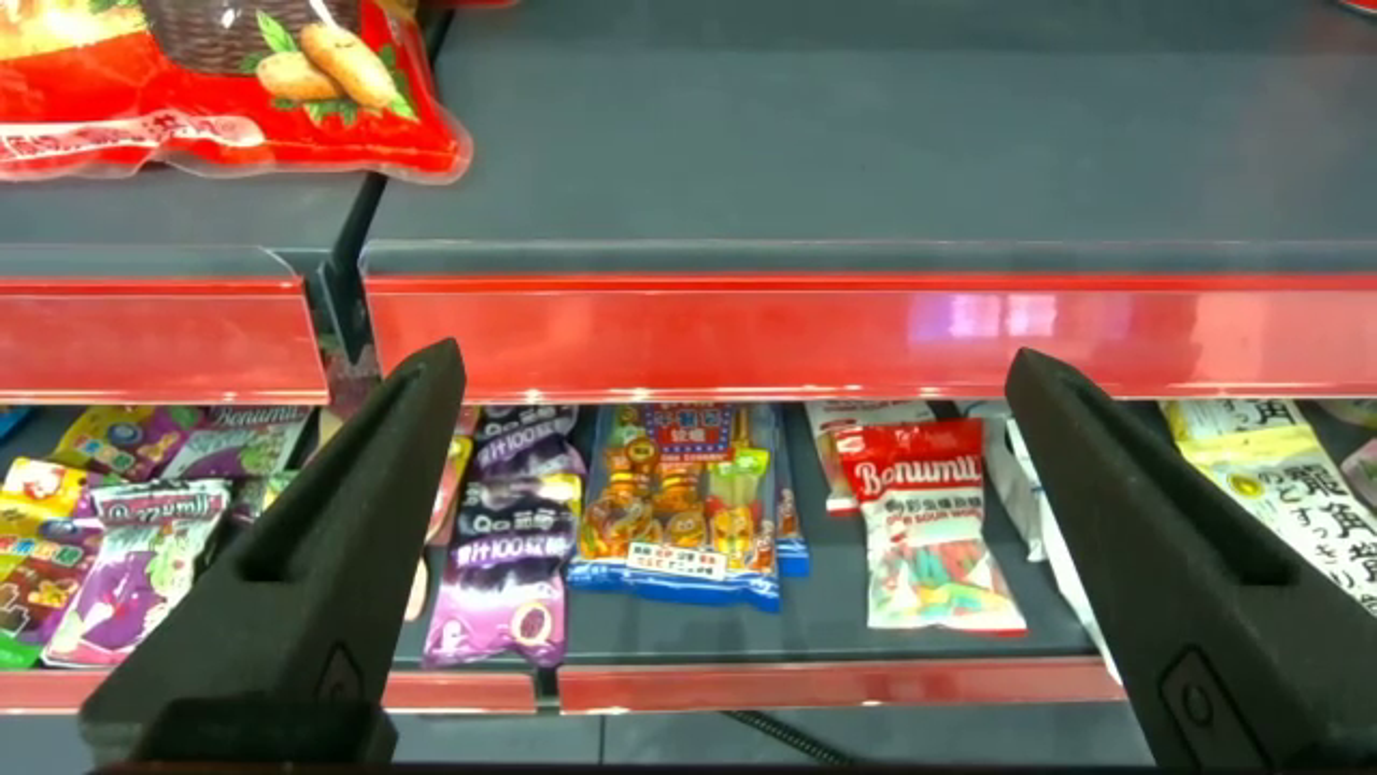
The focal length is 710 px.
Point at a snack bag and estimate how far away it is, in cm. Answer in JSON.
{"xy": [911, 461], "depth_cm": 58.6}
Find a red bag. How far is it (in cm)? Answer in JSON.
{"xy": [246, 87], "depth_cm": 21.3}
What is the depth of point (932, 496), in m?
0.568
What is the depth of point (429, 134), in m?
0.223
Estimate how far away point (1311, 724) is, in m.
0.065
